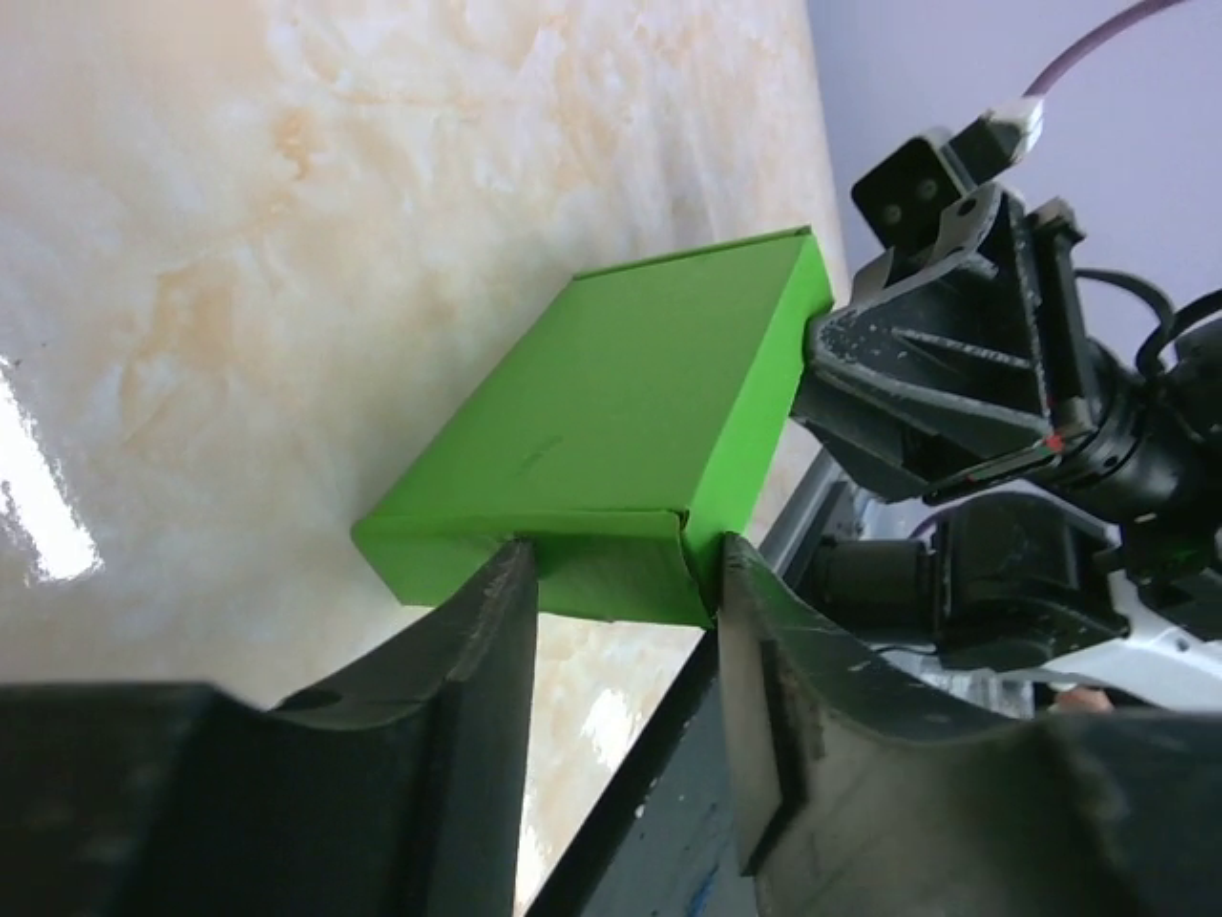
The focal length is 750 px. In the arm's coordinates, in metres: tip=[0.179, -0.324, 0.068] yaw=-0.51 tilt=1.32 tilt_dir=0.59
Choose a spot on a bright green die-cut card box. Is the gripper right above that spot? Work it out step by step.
Bright green die-cut card box: at (617, 440)
Spot straight below the gripper: (406, 562)
Gap right in the picture ~ 0.003 m
Gap up in the picture ~ 0.025 m
Picture right, in the arm's axes = (cos(yaw), sin(yaw)) = (cos(-0.51), sin(-0.51)) = (0.873, -0.488)
Picture up, in the arm's axes = (-sin(yaw), cos(yaw)) = (0.488, 0.873)
Move = gap right * picture right + gap up * picture up = 0.003 * (0.873, -0.488) + 0.025 * (0.488, 0.873) = (0.015, 0.020) m
Goal = tip + move = (0.179, -0.324) + (0.015, 0.020) = (0.194, -0.304) m
Length of the move = sqrt(0.015**2 + 0.020**2) = 0.025 m
Lined up (within 0.02 m)? 0.025 >= 0.02, so no
